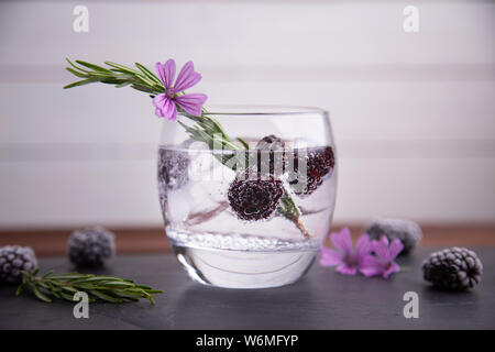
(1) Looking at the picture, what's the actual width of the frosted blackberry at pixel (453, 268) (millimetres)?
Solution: 20mm
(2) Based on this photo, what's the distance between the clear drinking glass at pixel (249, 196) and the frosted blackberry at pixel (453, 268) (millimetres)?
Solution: 104mm
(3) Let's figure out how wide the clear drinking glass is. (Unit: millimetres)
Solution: 90mm
